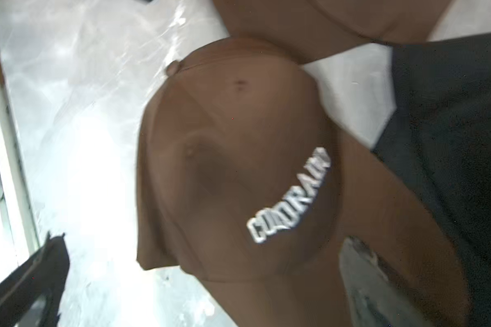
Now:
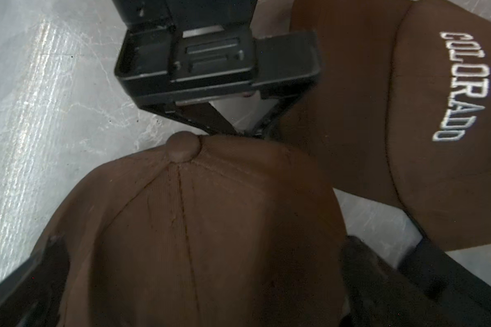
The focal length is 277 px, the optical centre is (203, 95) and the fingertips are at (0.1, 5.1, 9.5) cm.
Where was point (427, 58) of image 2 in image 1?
out of view
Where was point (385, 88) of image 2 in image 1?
out of view
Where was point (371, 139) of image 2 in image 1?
[305, 12]
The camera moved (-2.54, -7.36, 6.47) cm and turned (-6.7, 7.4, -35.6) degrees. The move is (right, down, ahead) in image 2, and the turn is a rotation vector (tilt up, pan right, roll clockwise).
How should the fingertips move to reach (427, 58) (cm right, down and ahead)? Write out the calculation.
In image 1: out of view, so can't triangulate
Estimated depth: about 18.5 cm
Right of the camera: about 15.0 cm
Down from the camera: about -2.3 cm
Offset = (right, down, depth) - fingertips = (15.0, -2.3, 18.5) - (0.1, 5.1, 9.5) = (14.9, -7.4, 9.0) cm
Would closing now pinch that exact spot? no
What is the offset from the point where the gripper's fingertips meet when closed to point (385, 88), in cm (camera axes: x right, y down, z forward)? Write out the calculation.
In image 1: out of view, so can't triangulate
Estimated depth: about 19.5 cm
Right of the camera = (x - centre x) * depth / focal length = (385 - 203) * 19.5 / 277 = 12.8 cm
Down from the camera = (y - centre y) * depth / focal length = (88 - 95) * 19.5 / 277 = -0.5 cm
Offset = (right, down, depth) - fingertips = (12.8, -0.5, 19.5) - (0.1, 5.1, 9.5) = (12.7, -5.6, 10.0) cm
Would closing now pinch that exact spot? no
